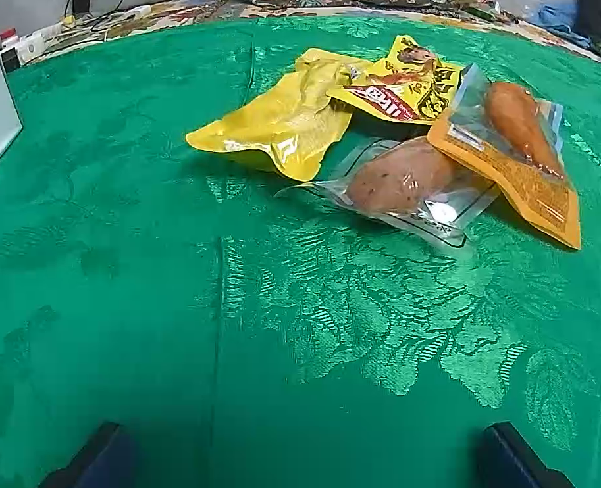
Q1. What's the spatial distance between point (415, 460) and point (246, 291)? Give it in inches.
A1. 3.2 inches

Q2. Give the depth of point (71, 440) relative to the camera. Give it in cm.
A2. 10.2 centimetres

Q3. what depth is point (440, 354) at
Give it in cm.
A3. 12.4 centimetres

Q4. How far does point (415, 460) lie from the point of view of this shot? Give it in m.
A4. 0.100 metres

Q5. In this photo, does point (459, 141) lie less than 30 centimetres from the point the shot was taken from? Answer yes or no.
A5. yes

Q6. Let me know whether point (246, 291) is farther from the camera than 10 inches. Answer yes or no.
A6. no

